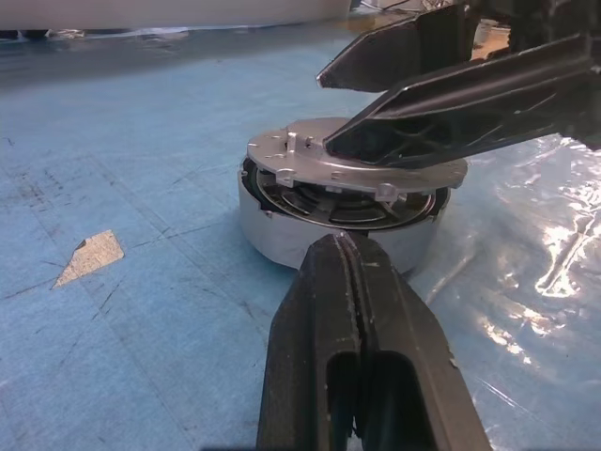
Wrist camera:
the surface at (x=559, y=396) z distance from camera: 11.7 cm
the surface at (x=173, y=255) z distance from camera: 16.6 cm
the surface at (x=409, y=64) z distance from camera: 16.6 cm
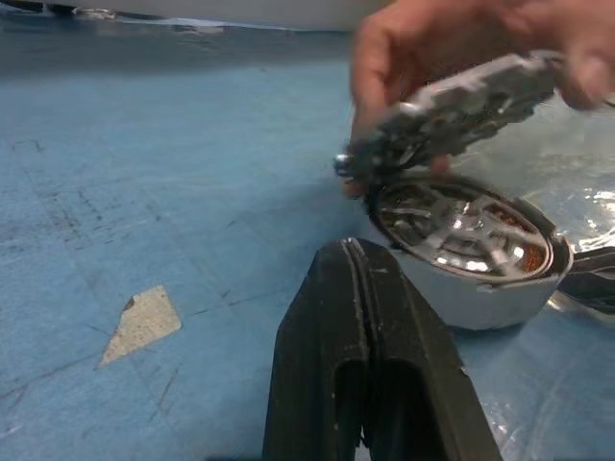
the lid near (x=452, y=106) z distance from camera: 12.7 cm
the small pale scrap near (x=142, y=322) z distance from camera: 14.2 cm
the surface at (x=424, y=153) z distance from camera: 16.1 cm
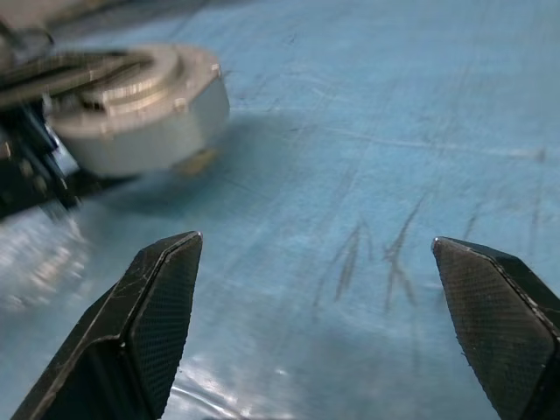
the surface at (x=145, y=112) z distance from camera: 16.4 cm
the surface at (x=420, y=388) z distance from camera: 11.1 cm
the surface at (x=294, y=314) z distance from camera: 14.2 cm
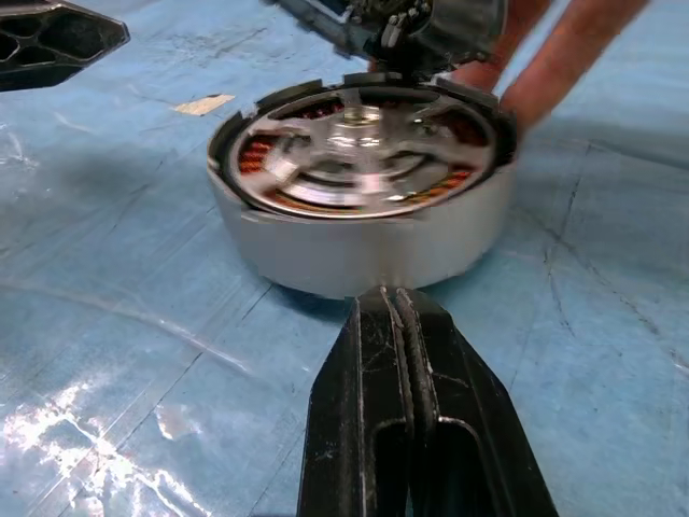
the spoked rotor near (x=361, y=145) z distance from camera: 12.2 cm
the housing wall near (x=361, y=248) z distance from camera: 10.0 cm
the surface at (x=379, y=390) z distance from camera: 6.3 cm
